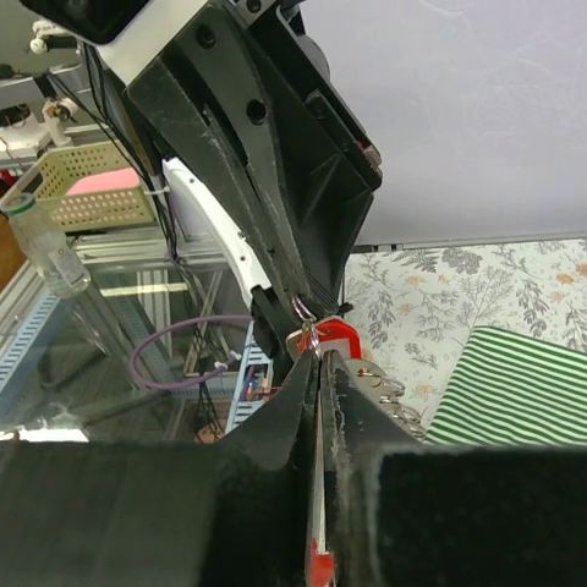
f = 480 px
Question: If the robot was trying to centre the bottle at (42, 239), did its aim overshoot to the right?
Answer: Yes

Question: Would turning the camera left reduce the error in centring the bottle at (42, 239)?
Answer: Yes

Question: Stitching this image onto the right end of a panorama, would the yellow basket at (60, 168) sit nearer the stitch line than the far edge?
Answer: Yes

